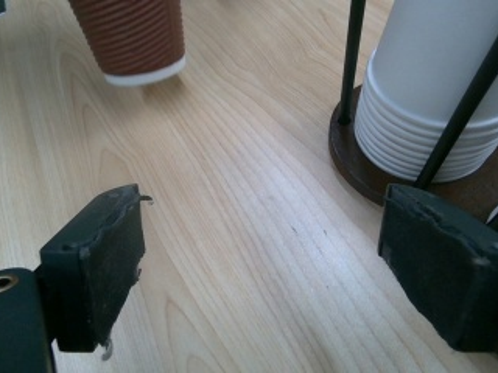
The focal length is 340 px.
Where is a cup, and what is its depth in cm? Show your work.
Pixel: (131, 27)
Edge pixels: (87, 42), (182, 42)
Span in the image = 182 - 87 = 95 px
Actual span ~ 6.1 cm
Distance from the camera = focal length * actual span / span in the image = 340 * 6.1 / 95 = 21.8 cm
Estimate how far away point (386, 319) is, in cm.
16.3
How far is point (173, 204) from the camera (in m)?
0.216
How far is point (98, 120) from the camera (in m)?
0.269
